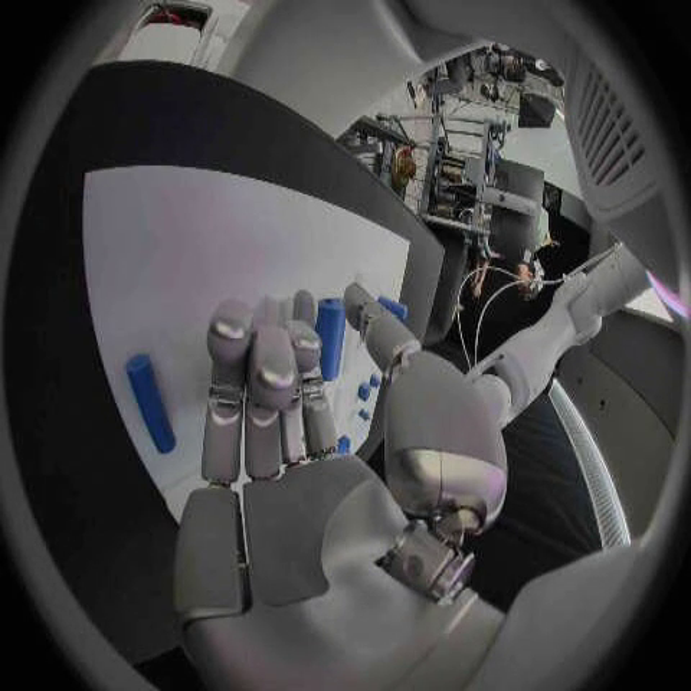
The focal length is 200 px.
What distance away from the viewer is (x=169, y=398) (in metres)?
0.09

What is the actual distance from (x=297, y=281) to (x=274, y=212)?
0.05m

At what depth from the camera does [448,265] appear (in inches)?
49.14

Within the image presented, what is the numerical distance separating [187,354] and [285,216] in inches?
4.00

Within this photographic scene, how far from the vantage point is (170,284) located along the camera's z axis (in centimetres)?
8.0

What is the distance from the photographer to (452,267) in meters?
1.23

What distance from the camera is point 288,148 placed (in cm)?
10.9

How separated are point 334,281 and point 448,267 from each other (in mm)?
1397

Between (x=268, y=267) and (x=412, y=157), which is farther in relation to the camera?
(x=412, y=157)

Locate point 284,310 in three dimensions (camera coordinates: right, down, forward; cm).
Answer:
(-4.5, -2.2, 15.2)

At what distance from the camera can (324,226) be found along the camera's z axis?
0.16 m

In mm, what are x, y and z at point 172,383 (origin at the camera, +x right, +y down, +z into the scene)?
(-106, 20, 94)

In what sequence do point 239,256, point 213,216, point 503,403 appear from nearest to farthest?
point 213,216
point 239,256
point 503,403

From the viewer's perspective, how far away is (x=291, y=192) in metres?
0.12

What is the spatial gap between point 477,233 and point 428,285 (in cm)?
79.5

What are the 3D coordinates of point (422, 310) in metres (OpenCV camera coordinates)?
(0.252, -0.082, 0.551)

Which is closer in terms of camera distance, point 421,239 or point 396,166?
point 421,239

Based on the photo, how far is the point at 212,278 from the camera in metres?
0.10

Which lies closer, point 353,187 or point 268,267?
point 268,267

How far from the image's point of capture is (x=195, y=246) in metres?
0.09

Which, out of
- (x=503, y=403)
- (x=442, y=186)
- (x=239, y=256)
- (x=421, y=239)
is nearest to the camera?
(x=239, y=256)

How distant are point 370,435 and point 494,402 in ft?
1.14

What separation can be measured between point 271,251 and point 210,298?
0.163 feet
